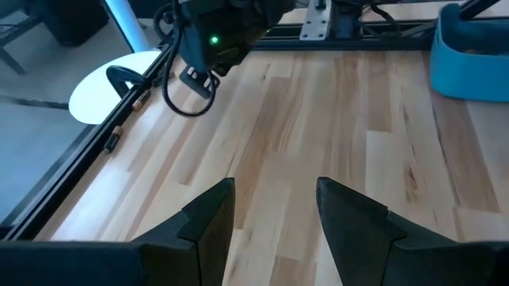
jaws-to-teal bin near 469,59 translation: right by 25.1 cm, up by 4.8 cm and forward by 23.4 cm
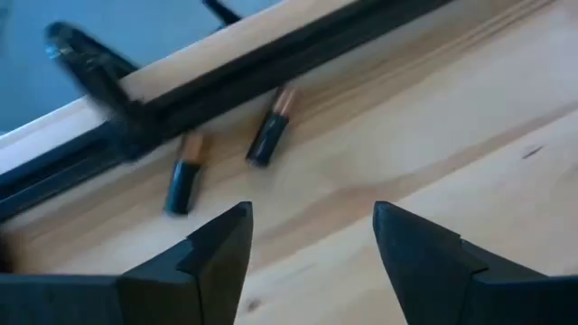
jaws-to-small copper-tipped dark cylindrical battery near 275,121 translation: left by 1.9 cm, up by 2.2 cm and forward by 6.8 cm
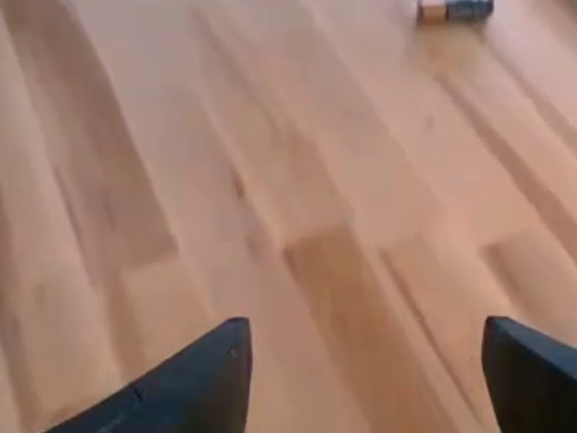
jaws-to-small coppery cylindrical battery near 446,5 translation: right by 6.7 cm, up by 8.3 cm and forward by 27.4 cm
